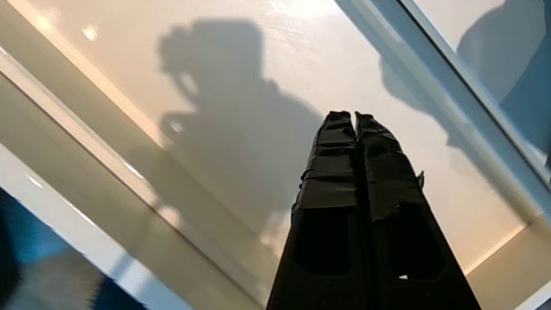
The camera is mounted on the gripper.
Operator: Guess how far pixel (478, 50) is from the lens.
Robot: It's about 0.227 metres away.
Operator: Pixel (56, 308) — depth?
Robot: About 0.700 metres.
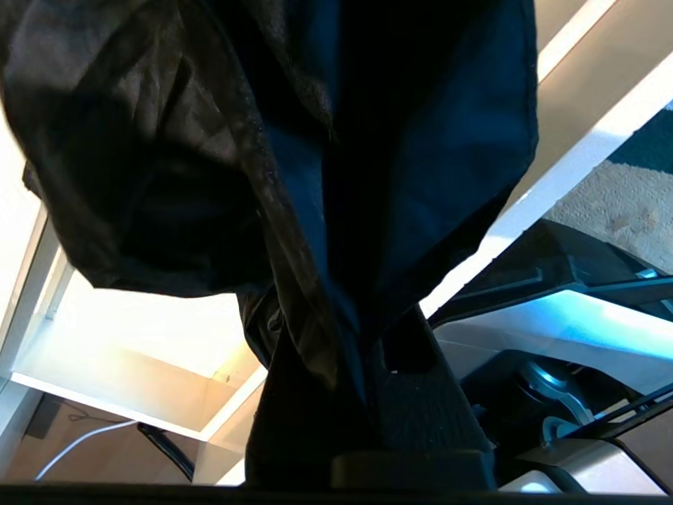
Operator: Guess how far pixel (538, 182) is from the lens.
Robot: It's about 0.224 metres away.
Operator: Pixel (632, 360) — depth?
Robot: About 0.546 metres.
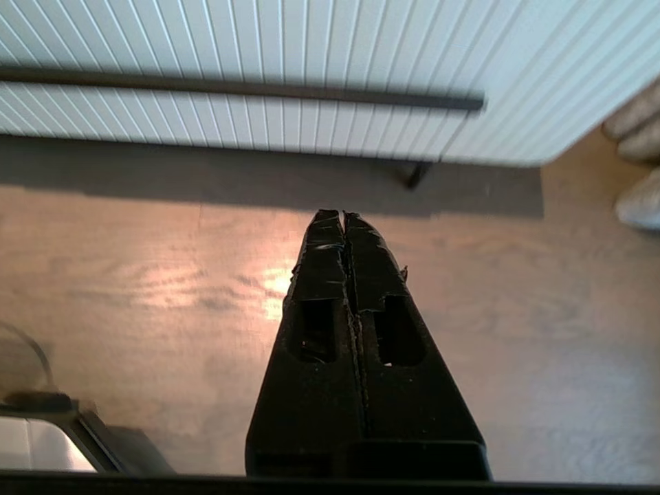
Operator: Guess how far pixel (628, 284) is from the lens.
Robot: It's about 0.722 metres away.
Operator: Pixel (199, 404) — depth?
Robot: About 0.620 metres.
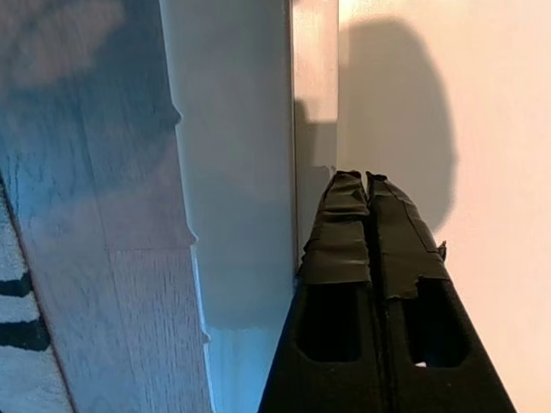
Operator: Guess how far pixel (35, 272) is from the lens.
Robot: It's about 0.575 metres away.
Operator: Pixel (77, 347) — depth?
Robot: About 0.619 metres.
